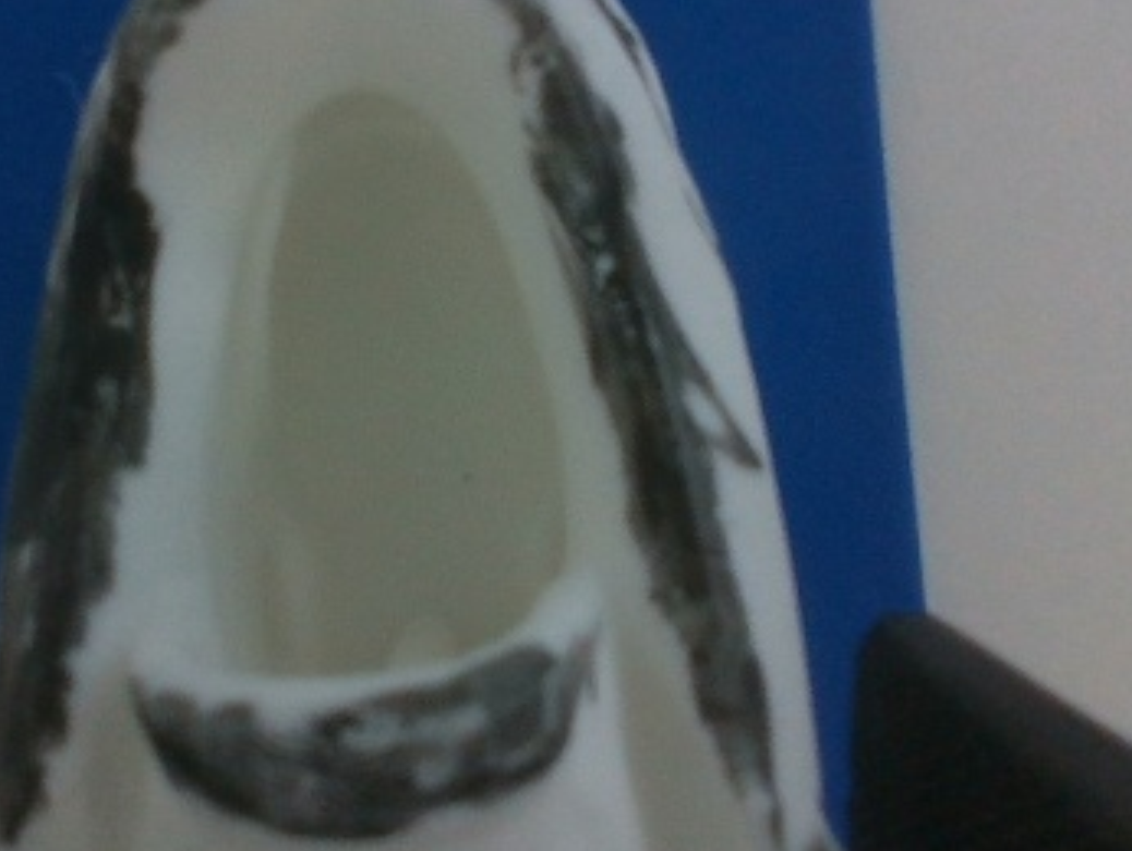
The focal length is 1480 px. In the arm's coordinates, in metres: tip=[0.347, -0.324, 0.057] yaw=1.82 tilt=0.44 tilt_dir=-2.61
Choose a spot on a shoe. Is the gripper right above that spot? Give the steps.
Shoe: at (381, 410)
Going straight down, the gripper lands at: (427, 763)
Offset right in the picture ≈ -0.002 m
Offset up in the picture ≈ 0.028 m
Picture right, in the arm's axes = (cos(yaw), sin(yaw)) = (cos(1.82), sin(1.82)) = (-0.247, 0.969)
Picture up, in the arm's axes = (-sin(yaw), cos(yaw)) = (-0.969, -0.247)
Move = offset right × picture right + offset up × picture up = -0.002 × (-0.247, 0.969) + 0.028 × (-0.969, -0.247) = (-0.027, -0.009) m
New position = tip + move = (0.347, -0.324) + (-0.027, -0.009) = (0.320, -0.333) m
Length of the move = √((-0.027)² + (-0.009)²) = 0.028 m
Lined up (within 0.02 m)? 0.028 ≥ 0.02, so no
